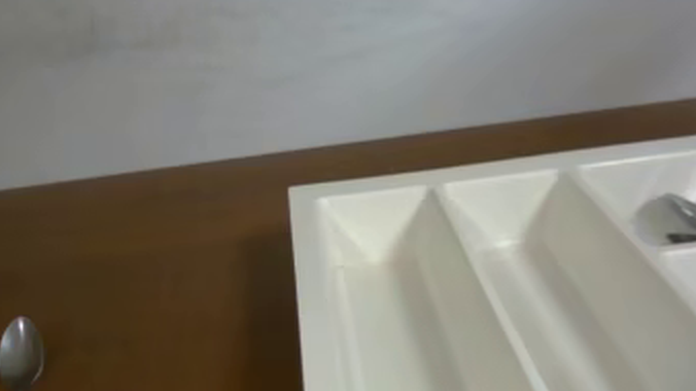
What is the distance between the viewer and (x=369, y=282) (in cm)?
42.8

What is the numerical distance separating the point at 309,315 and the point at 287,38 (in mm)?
336

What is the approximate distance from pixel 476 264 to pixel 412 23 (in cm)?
30.0

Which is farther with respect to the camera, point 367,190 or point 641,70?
point 641,70

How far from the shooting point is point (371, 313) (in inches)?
15.76

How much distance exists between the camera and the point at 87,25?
0.56 m

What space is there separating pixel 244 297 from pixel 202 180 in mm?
197

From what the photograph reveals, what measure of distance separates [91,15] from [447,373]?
42.1cm

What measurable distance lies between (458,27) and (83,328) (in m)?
0.40

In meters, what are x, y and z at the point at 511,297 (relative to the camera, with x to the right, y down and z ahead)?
(0.095, 0.061, 0.406)

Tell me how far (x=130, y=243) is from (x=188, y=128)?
5.96 inches

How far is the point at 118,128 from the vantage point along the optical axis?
603 mm

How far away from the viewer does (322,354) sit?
0.949ft

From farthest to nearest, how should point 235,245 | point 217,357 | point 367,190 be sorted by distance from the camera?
point 235,245
point 367,190
point 217,357

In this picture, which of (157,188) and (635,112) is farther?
(635,112)

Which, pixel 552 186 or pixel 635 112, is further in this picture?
pixel 635 112

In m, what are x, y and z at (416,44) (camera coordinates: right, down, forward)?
(0.057, -0.131, 0.606)

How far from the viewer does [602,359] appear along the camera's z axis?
357 mm

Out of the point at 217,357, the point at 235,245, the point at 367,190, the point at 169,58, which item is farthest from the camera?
the point at 169,58

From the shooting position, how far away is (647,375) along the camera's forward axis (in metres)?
0.34

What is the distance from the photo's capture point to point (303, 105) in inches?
24.26

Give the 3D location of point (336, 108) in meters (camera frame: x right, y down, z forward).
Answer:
(-0.013, -0.079, 0.621)

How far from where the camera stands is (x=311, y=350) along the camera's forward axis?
29.2cm
